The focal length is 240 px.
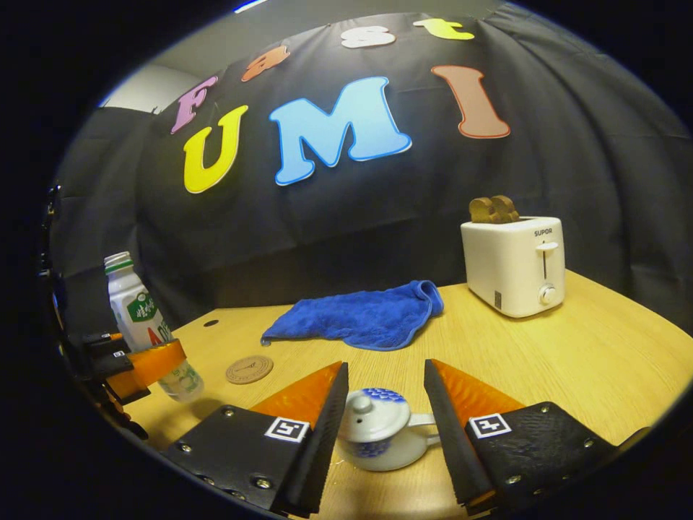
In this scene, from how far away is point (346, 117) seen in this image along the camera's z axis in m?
0.484

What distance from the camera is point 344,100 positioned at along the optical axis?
476 mm

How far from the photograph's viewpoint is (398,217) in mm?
511

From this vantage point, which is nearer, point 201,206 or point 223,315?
point 201,206

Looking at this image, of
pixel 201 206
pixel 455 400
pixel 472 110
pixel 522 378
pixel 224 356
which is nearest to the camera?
pixel 455 400

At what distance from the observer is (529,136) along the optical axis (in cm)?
39.8

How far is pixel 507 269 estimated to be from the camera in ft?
0.866

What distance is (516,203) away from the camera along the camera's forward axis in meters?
0.451

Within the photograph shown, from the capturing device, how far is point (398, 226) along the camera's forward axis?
0.516 meters

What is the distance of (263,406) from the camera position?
0.272ft

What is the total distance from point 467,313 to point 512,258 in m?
0.145

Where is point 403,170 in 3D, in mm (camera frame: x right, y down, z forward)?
(127, -237, 487)

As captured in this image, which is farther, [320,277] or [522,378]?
[320,277]

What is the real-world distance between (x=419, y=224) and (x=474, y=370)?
1.266 feet

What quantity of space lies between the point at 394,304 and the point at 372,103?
552mm

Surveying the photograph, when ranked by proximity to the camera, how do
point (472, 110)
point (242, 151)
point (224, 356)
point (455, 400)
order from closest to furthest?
point (455, 400)
point (224, 356)
point (472, 110)
point (242, 151)

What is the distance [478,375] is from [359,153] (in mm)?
537

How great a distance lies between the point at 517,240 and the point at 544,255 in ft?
0.163

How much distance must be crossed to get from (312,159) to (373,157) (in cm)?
15.0

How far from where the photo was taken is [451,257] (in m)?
0.506

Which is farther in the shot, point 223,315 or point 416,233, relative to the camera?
point 223,315

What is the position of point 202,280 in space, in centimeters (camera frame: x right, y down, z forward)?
(-51.1, 7.6, 70.2)

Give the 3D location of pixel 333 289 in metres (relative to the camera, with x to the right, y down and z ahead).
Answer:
(-0.033, 0.087, 0.589)
